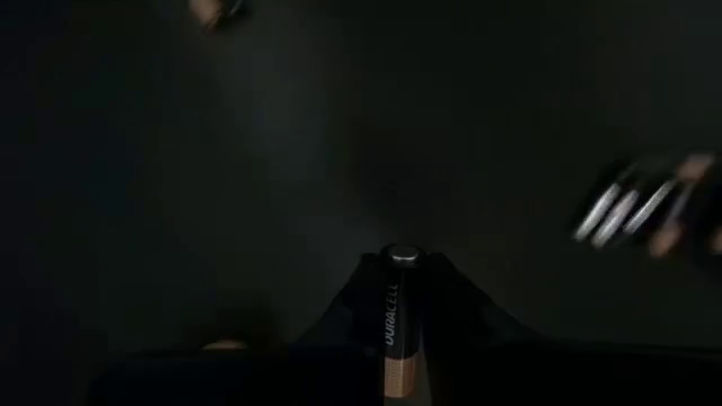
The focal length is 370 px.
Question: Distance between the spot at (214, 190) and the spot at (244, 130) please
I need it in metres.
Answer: 0.05

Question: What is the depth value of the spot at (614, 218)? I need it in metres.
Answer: 0.25

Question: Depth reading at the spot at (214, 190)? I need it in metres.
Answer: 0.26

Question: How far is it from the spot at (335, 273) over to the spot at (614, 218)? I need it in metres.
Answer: 0.20

